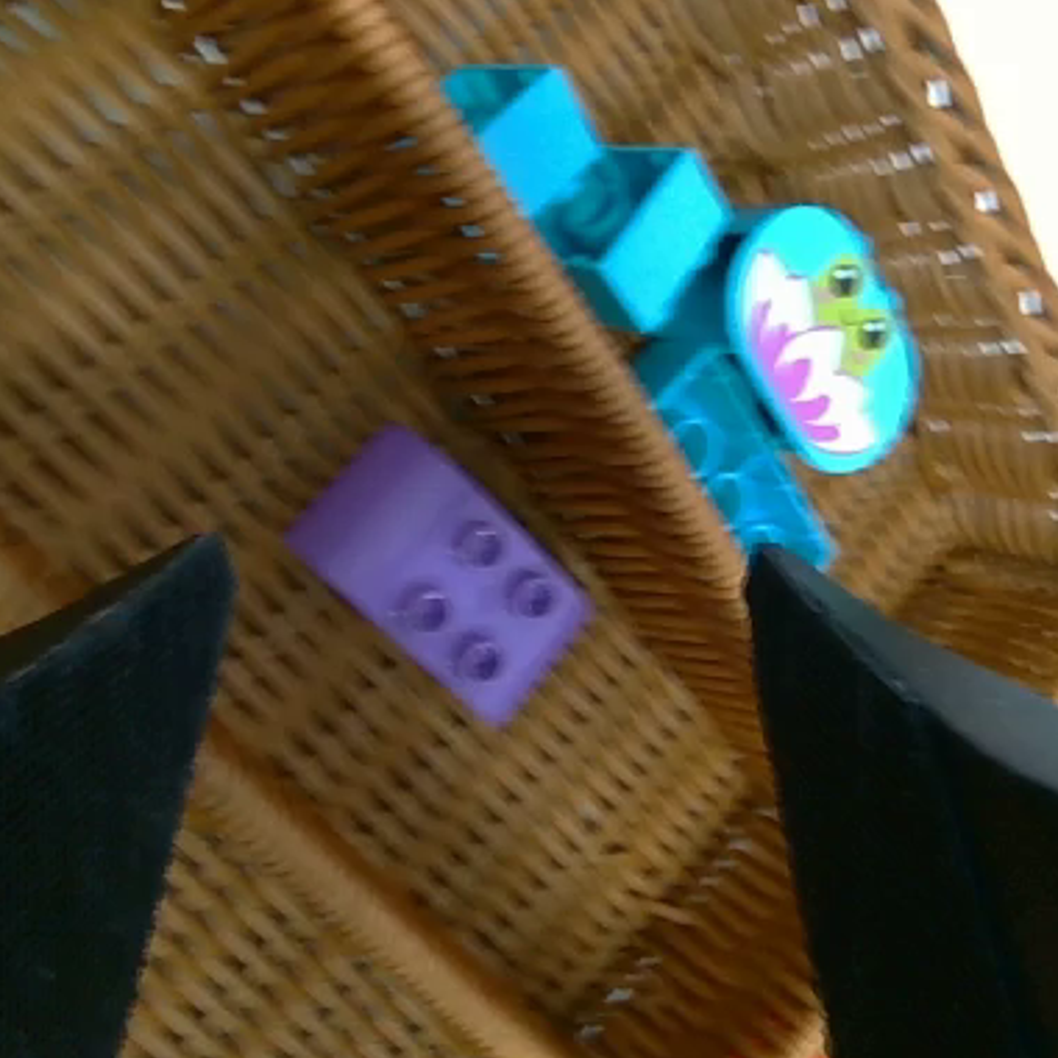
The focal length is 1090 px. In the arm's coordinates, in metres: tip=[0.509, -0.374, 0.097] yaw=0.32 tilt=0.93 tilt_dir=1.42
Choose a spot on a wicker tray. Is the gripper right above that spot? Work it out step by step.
Wicker tray: at (68, 204)
Going straight down, the gripper lands at: (328, 499)
Error right in the picture ≈ -0.043 m
Error up in the picture ≈ 0.051 m
Picture right, in the arm's axes = (cos(yaw), sin(yaw)) = (cos(0.32), sin(0.32)) = (0.949, 0.315)
Picture up, in the arm's axes = (-sin(yaw), cos(yaw)) = (-0.315, 0.949)
Move = error right * picture right + error up * picture up = -0.043 * (0.949, 0.315) + 0.051 * (-0.315, 0.949) = (-0.057, 0.035) m
Goal = tip + move = (0.509, -0.374) + (-0.057, 0.035) = (0.452, -0.339) m
Length of the move = sqrt((-0.057)^2 + 0.035^2) = 0.067 m
Lined up (within 0.02 m)? 0.067 >= 0.02, so no
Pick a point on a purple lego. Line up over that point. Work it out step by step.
Purple lego: at (407, 538)
Going straight down, the gripper lands at: (328, 499)
Error right in the picture ≈ 0.012 m
Error up in the picture ≈ -0.006 m
Picture right, in the arm's axes = (cos(yaw), sin(yaw)) = (cos(0.32), sin(0.32)) = (0.949, 0.315)
Picture up, in the arm's axes = (-sin(yaw), cos(yaw)) = (-0.315, 0.949)
Move = error right * picture right + error up * picture up = 0.012 * (0.949, 0.315) + (-0.006) * (-0.315, 0.949) = (0.013, -0.002) m
Goal = tip + move = (0.509, -0.374) + (0.013, -0.002) = (0.522, -0.376) m
Length of the move = sqrt(0.013^2 + (-0.002)^2) = 0.013 m
Lined up before the move (within 0.02 m)? 0.013 < 0.02, so yes
